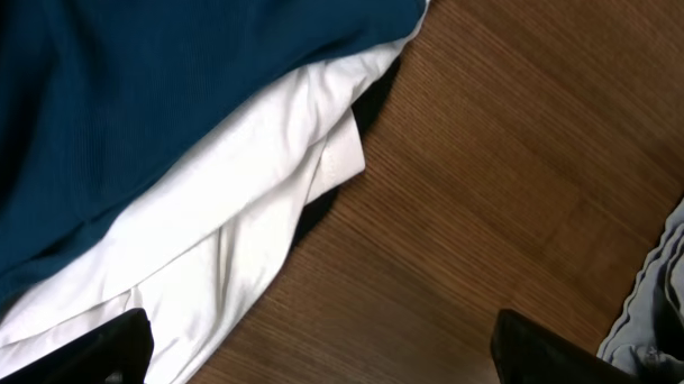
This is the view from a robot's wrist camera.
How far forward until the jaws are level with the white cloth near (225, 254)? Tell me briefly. Around 3 inches forward.
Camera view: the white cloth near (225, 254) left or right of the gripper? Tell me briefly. Left, as far as I can tell.
